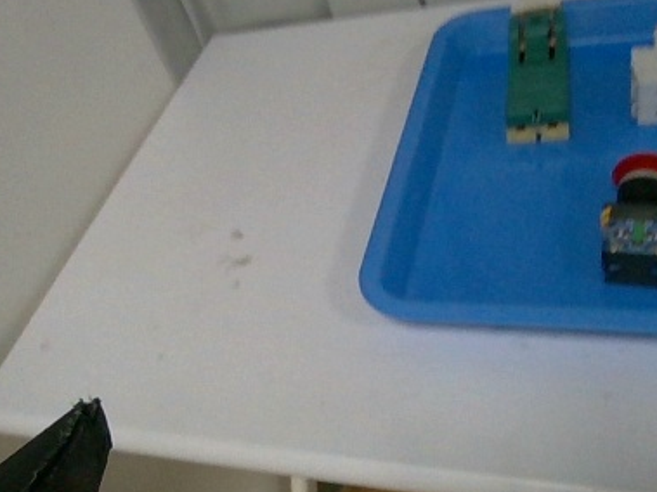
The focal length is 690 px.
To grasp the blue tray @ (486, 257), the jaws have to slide right.
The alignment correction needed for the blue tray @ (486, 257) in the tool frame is 10.3 cm to the right and 14.8 cm down.
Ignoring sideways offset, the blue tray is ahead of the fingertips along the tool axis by 30.9 cm.
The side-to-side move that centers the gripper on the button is 17.6 cm to the right.
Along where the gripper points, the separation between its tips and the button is 26.9 cm.
